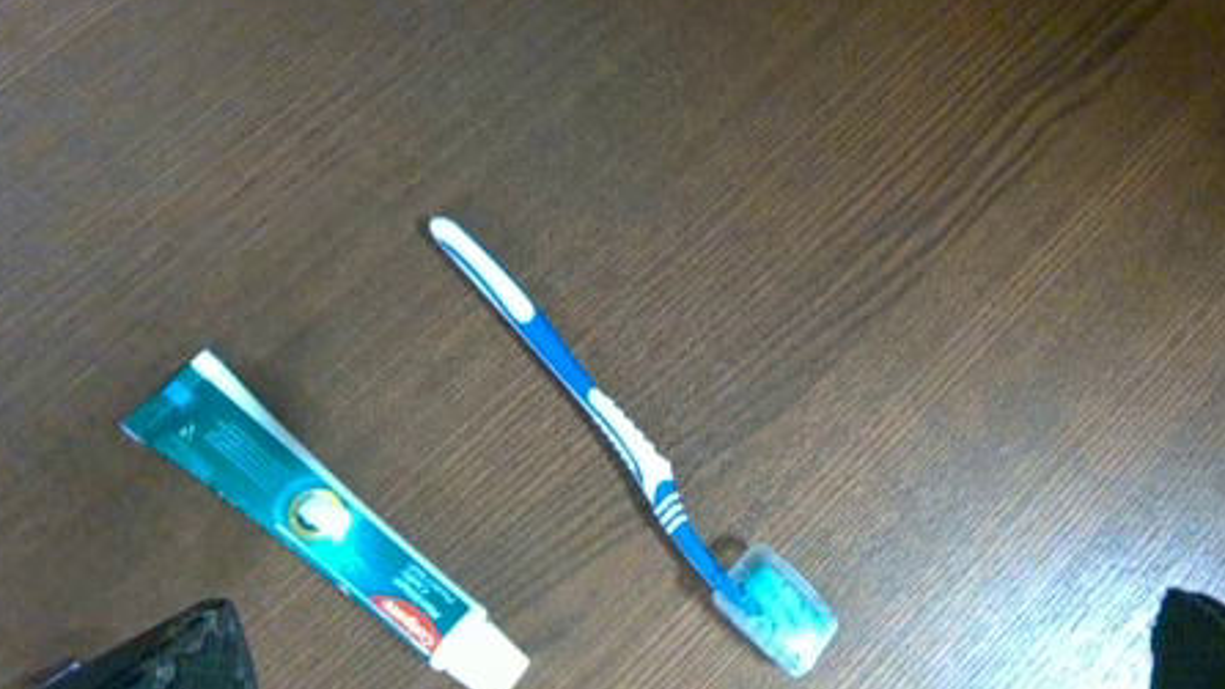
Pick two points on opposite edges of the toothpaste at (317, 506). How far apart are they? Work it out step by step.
Actual size ~ 14.4 cm
Opposite edges: (165, 390), (525, 666)
Apparent size = sqrt((525 - 165)**2 + (666 - 390)**2) = 454 px
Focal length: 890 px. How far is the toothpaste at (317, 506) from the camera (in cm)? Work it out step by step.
Depth = focal length * actual size / apparent size = 890 * 14.4 / 454 = 28.2 cm
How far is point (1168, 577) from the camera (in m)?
0.294
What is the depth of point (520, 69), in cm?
32.8
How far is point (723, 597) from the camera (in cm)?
27.5
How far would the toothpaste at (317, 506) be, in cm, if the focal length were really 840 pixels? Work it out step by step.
Depth = focal length * actual size / apparent size = 840 * 14.4 / 454 = 26.6 cm
